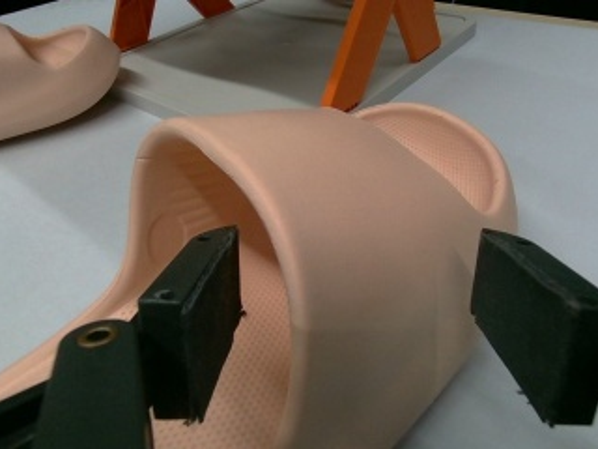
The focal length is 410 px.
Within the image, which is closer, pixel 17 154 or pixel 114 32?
pixel 17 154

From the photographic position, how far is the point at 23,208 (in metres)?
0.229

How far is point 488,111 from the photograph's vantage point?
254 millimetres

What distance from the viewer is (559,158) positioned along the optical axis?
21.2 centimetres

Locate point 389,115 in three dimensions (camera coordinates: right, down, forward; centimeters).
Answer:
(4.2, -5.1, 18.7)

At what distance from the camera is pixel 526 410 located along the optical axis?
0.404 feet

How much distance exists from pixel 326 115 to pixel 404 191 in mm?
31

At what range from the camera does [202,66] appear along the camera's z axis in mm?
330

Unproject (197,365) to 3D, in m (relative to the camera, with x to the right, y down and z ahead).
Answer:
(-0.017, 0.024, 0.071)

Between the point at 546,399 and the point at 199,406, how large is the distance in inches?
2.37

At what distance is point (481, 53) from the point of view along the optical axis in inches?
12.56

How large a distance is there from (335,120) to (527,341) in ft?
0.235

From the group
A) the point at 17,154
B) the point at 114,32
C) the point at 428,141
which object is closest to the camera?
the point at 428,141

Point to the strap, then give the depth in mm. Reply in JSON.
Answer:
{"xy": [342, 232], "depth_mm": 93}

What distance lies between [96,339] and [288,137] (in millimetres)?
65

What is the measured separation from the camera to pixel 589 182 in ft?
0.644

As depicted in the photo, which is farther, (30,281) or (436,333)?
(30,281)

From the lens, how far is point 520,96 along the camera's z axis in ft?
0.868
